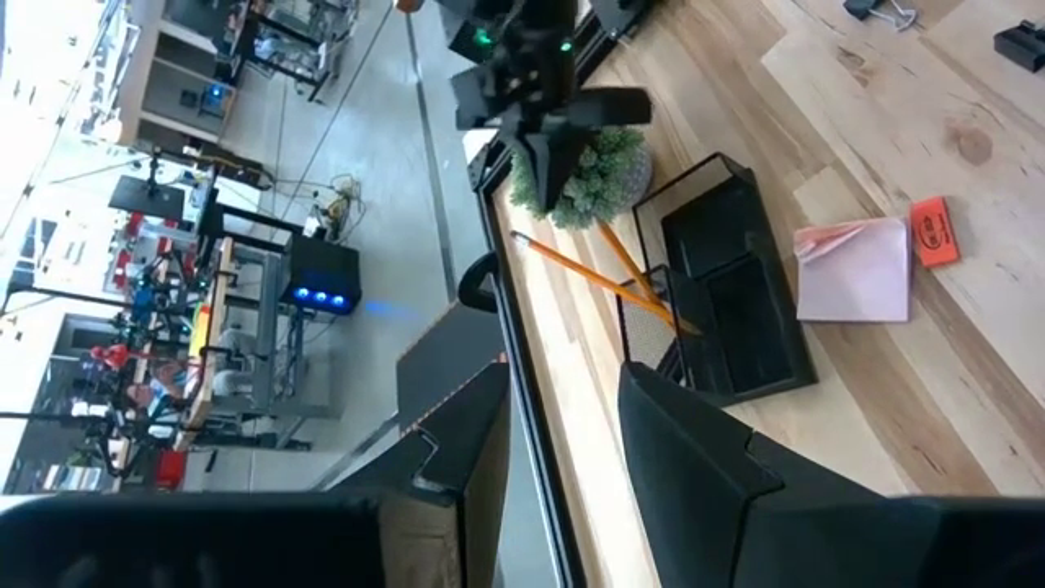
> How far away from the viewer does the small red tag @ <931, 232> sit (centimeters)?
36.6 cm
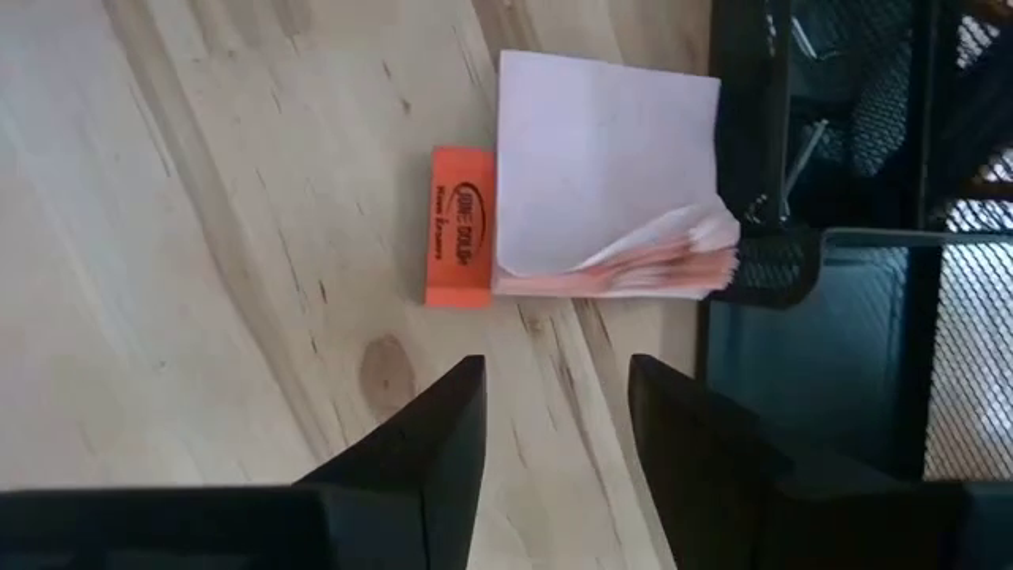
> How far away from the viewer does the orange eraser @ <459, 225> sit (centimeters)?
15.3 cm
